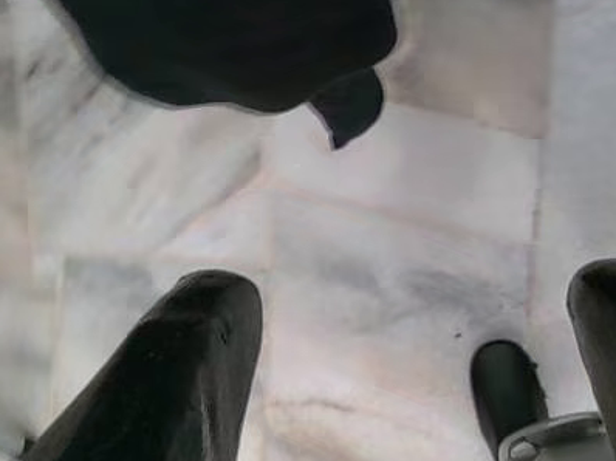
Operator: Out of pixel (488, 290) and pixel (73, 245), which one is the farther away? Tell me briefly.
Robot: Probably pixel (73, 245).
Operator: is the camera less than 60 in away from pixel (359, 376)
(yes/no)
Robot: yes
Operator: Which lies at the greater depth: pixel (231, 294) or pixel (150, 127)? Tell me briefly.
Robot: The farther one is pixel (150, 127).
Operator: How far off is pixel (598, 282) from whoever took this picture? Tell me briefly.
Robot: The depth is 3.6 in.
Operator: What distance is pixel (96, 242) from the camera at? Tell me briefly.
Robot: 30.9 in or so.
Operator: Find the real distance, not the image one, between pixel (488, 290) and pixel (231, 294). Tell me briefly.
Robot: Approximately 23.0 in.
